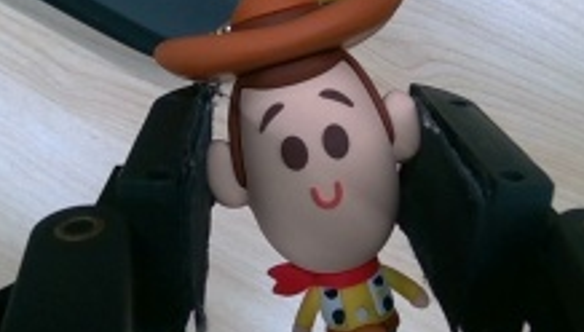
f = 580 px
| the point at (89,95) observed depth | 11.6 inches |
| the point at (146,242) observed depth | 3.0 inches |
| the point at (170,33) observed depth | 11.4 inches |
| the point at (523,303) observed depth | 3.2 inches |
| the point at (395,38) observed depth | 11.7 inches |
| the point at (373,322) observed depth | 3.8 inches |
